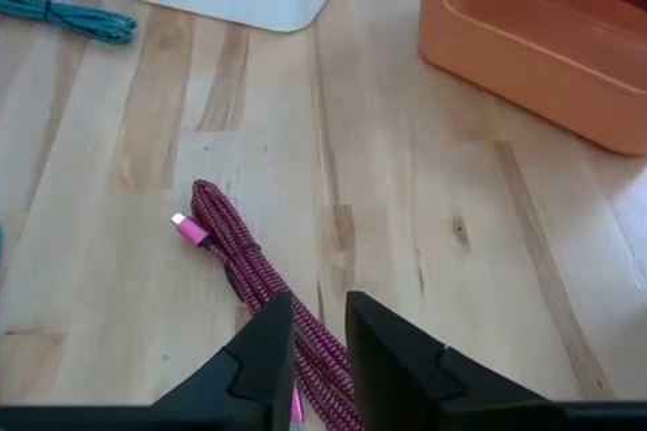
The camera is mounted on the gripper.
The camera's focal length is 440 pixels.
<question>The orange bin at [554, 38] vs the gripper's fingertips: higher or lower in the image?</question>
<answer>The orange bin at [554, 38] is higher in the image.</answer>
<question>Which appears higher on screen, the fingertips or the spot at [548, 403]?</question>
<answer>The fingertips are higher in the photo.</answer>
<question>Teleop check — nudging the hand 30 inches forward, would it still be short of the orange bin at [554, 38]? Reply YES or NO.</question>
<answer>NO</answer>
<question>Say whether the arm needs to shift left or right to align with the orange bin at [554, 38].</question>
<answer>Pretty sure it's right.</answer>
